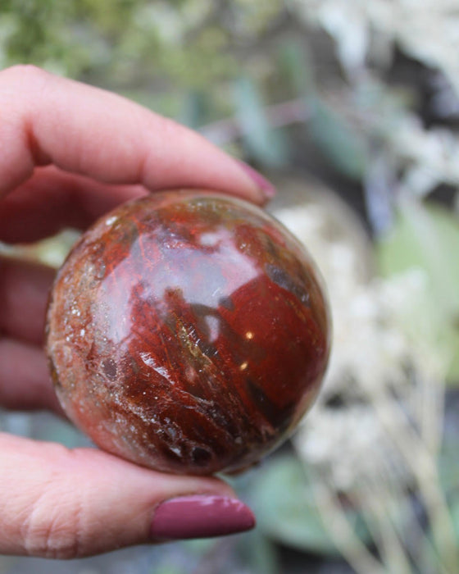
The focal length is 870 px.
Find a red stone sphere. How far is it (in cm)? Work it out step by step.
Pixel: (187, 333)
Edge pixels: (160, 193), (216, 471)
Size in the image = sqrt((216 - 160)^2 + (471 - 193)^2) = 284 px
Physical size ≈ 5.0 cm
Distance = focal length * physical size / size in the image = 870 * 5.0 / 284 = 15.3 cm
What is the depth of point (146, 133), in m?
0.186
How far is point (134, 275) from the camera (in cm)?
15.2
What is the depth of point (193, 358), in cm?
14.9
